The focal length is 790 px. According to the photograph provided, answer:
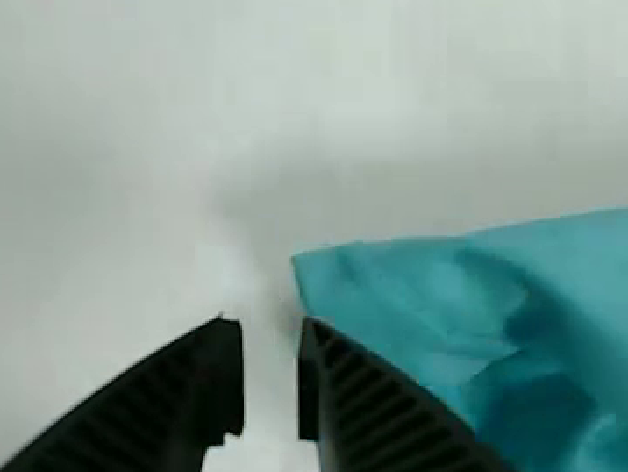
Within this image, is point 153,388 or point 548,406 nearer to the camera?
point 153,388

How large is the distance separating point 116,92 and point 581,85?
0.131 metres

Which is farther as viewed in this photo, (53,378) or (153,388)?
(53,378)

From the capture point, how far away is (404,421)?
0.105 m

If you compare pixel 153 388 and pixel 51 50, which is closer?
pixel 153 388

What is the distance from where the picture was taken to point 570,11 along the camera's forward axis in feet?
0.708

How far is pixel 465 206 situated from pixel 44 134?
125 mm

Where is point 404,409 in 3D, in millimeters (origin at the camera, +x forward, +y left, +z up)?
(107, -12, -23)

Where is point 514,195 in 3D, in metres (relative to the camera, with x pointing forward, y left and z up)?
(0.215, -0.054, 0.011)

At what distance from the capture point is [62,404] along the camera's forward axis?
228 millimetres

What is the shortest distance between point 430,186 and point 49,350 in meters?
0.119

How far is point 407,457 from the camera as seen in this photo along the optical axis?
9.8cm

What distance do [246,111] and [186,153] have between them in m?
0.021

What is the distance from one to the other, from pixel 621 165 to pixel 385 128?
2.46 inches

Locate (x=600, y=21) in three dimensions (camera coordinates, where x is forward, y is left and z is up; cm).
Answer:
(21.5, -7.6, 5.7)

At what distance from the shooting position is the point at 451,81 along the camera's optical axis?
0.219 metres

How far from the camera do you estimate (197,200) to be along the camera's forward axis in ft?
0.741

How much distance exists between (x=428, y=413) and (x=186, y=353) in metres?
0.038

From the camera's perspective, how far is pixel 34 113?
0.767 ft

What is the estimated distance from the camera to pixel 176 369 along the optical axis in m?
0.117

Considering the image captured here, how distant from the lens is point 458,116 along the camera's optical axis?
8.58 inches
